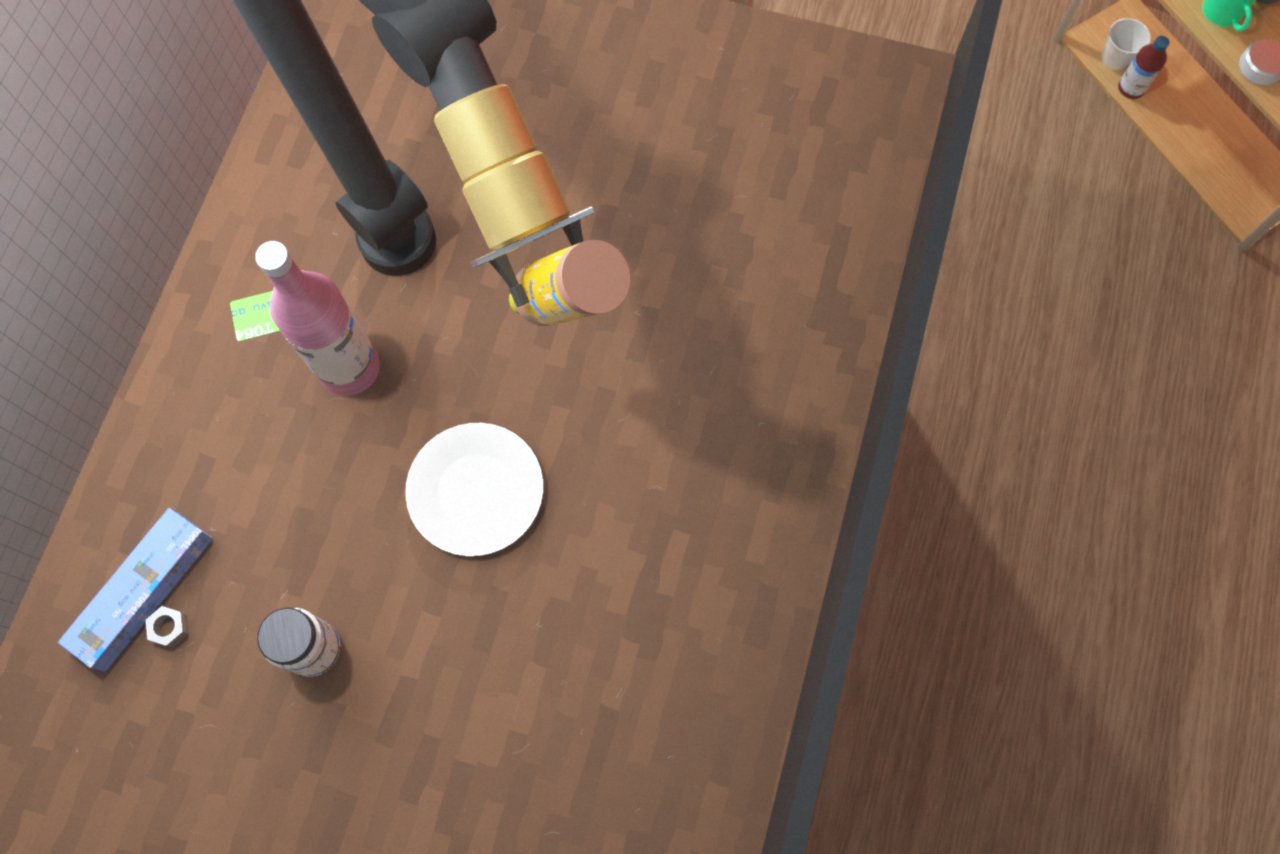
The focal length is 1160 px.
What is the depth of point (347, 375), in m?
1.343
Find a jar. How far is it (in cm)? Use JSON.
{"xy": [298, 641], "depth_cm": 120.2}
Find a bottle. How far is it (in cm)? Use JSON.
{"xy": [573, 284], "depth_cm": 95.8}
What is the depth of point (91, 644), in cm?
127.2
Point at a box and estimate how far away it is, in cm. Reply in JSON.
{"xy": [135, 591], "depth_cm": 129.0}
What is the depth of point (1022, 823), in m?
2.113
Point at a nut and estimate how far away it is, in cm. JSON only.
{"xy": [157, 622], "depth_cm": 130.5}
